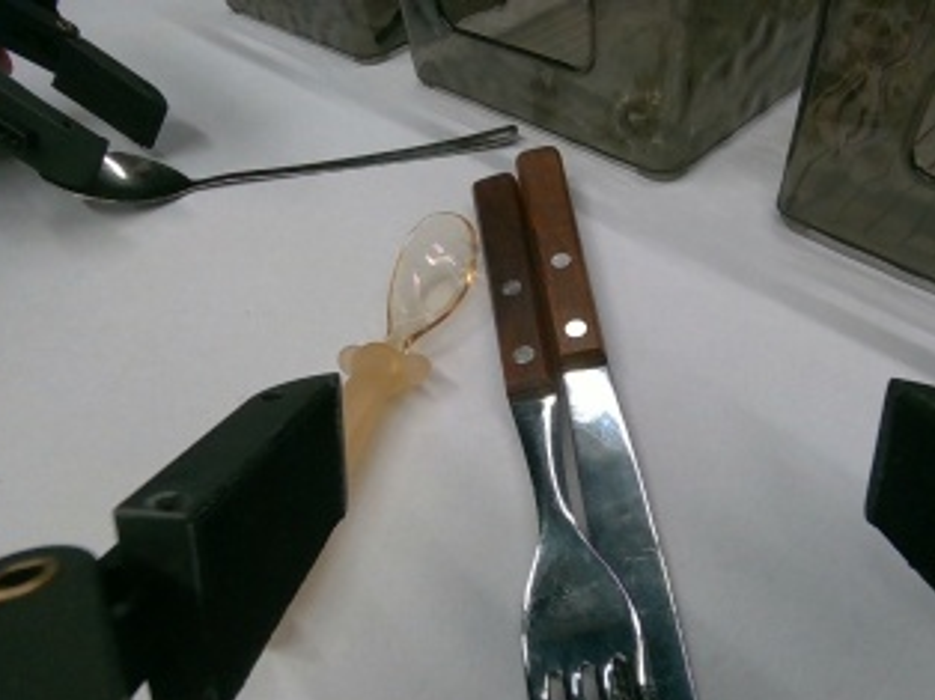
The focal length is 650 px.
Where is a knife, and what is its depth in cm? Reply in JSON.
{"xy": [617, 525], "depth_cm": 14.4}
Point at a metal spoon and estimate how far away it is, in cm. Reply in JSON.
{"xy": [135, 180], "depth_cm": 25.1}
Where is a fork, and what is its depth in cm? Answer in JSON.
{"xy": [579, 630], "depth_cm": 12.9}
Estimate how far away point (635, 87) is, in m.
0.215
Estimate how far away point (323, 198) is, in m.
0.246
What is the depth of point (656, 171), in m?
0.230
